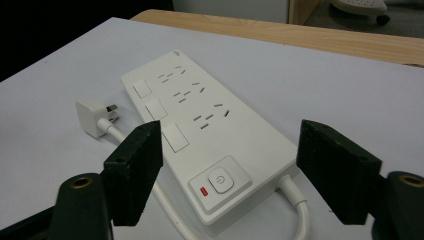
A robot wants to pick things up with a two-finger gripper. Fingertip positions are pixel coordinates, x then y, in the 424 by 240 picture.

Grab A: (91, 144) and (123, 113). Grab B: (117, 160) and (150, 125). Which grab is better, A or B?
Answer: A

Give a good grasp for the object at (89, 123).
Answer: [[91, 145], [125, 112]]

